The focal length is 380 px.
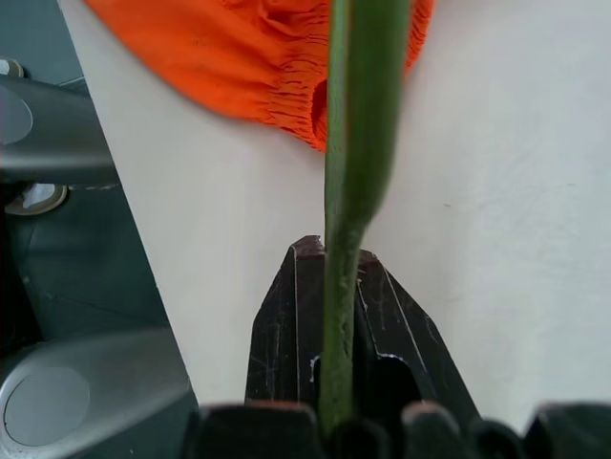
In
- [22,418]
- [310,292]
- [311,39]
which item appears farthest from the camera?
[22,418]

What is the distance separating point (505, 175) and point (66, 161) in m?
0.369

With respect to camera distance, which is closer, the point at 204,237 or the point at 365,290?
the point at 365,290

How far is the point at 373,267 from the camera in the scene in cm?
7.6

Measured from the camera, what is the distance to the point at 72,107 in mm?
361

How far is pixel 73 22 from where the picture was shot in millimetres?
190

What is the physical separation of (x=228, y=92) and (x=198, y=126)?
0.081 ft

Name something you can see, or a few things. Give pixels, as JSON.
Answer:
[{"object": "green wire", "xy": [355, 143]}]

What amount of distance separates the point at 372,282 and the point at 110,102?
0.589 feet

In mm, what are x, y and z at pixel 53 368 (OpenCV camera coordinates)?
(-182, 104, 274)

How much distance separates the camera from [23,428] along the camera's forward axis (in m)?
0.255

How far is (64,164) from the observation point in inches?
13.97

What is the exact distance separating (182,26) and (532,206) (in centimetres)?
20.1

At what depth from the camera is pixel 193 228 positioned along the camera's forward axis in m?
0.188

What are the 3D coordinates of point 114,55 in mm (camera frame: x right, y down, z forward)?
(-97, -90, 194)

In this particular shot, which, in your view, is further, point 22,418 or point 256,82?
point 22,418

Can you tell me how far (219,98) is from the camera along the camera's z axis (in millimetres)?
183

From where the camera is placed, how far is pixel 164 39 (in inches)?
7.20
